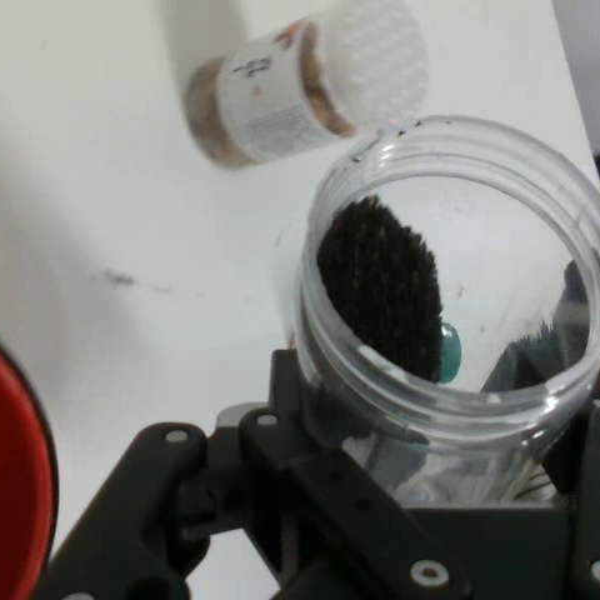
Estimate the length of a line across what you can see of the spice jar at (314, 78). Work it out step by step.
Actual span ≈ 13.1 cm
Edges: (188, 116), (422, 46)
Apparent span = sqrt((422 - 188)^2 + (116 - 46)^2) = 244 px
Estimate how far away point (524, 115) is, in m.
0.708
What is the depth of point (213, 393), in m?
0.426
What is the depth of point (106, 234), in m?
0.385
